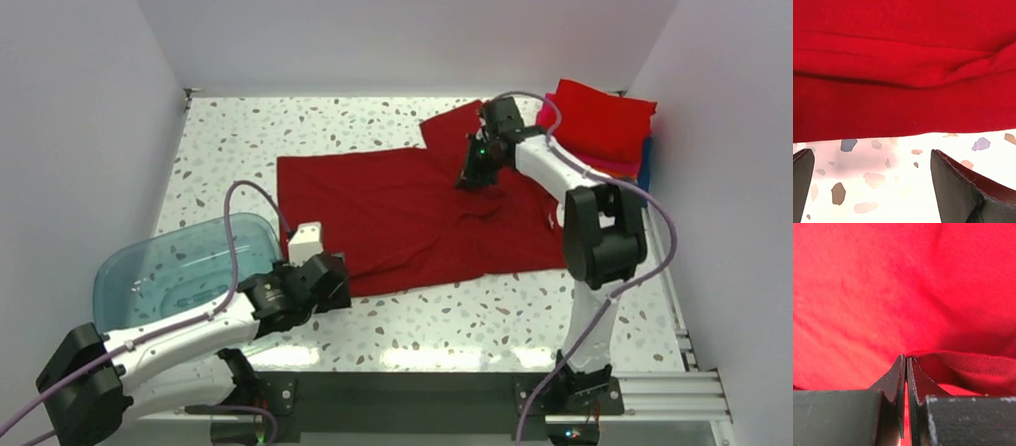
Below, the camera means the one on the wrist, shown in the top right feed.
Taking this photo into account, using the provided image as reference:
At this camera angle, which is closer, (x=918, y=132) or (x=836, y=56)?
(x=836, y=56)

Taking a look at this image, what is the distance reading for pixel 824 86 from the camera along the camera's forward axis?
17.9cm

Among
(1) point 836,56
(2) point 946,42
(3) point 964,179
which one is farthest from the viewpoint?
(2) point 946,42

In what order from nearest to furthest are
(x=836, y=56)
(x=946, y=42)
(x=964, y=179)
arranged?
(x=964, y=179), (x=836, y=56), (x=946, y=42)

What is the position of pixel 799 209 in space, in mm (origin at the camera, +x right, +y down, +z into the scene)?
(-56, 52, 117)

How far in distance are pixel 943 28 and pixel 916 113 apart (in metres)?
0.074

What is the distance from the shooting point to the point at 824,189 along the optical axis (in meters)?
0.189

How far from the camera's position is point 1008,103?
0.714 feet

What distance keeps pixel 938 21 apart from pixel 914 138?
100mm

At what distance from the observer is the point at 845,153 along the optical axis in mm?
190

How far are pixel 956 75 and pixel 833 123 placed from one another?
109 millimetres

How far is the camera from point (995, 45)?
0.209 meters

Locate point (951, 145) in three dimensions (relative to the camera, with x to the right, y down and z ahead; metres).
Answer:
(0.042, 0.030, 0.212)

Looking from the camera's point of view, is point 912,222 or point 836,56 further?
point 912,222

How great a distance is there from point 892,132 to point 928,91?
46mm

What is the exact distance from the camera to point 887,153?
0.199 metres

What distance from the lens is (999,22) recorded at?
20.7 cm

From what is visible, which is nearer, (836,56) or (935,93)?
(836,56)

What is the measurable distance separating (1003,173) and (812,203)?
17.8 centimetres

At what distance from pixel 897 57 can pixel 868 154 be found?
0.275 ft

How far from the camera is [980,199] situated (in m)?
0.077

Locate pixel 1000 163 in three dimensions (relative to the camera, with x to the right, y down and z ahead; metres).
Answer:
(0.091, 0.050, 0.226)

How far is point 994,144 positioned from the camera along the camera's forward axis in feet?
0.729
